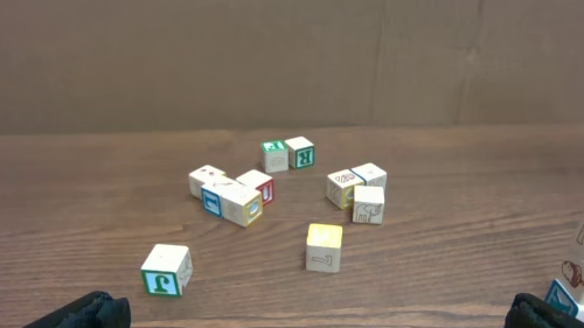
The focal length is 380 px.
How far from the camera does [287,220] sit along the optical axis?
404 millimetres

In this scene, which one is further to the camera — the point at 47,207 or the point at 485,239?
the point at 47,207

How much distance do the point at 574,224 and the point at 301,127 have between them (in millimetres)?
395

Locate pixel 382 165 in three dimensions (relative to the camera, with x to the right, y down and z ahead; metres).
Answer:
(0.123, 0.002, 0.510)

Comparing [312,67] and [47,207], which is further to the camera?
[312,67]

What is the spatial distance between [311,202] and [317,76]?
246 millimetres

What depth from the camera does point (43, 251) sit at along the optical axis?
1.191ft

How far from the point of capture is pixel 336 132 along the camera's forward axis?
0.608 meters

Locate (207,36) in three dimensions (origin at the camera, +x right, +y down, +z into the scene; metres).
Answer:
(-0.125, -0.189, 0.577)

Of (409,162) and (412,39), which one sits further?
(412,39)

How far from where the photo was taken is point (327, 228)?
34.2 cm

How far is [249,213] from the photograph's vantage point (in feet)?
1.283

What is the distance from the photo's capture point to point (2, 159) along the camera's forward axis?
1.763ft

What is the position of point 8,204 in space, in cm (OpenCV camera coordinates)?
(-32.2, 4.7, 43.6)

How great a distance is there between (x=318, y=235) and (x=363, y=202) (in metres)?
0.075

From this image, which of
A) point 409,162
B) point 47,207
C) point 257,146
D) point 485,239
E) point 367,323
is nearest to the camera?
point 367,323

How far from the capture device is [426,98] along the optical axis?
2.022ft

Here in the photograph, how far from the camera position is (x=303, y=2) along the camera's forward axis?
0.550 m

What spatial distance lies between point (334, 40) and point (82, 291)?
0.456 meters

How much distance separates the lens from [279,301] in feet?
1.000

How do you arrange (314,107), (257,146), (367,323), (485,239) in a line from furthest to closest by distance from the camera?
(314,107)
(257,146)
(485,239)
(367,323)

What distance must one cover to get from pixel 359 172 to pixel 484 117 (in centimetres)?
33.2

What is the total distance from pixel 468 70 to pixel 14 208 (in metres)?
0.645
